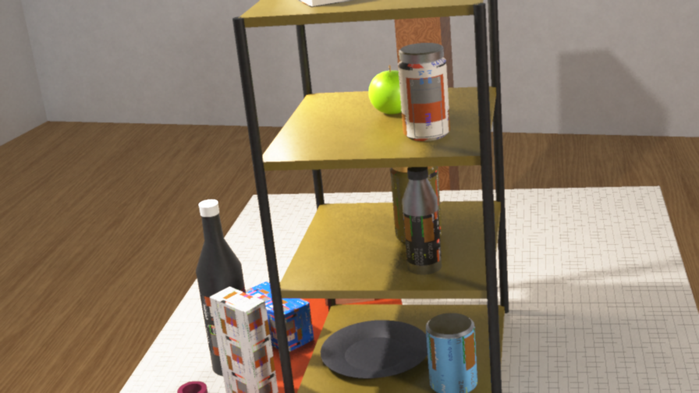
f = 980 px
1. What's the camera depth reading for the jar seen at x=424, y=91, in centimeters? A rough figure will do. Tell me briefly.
The jar seen at x=424, y=91 sits about 136 centimeters away.
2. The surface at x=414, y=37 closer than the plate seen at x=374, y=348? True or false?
False
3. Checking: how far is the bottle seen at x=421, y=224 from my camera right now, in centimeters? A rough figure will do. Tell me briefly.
Close to 142 centimeters.
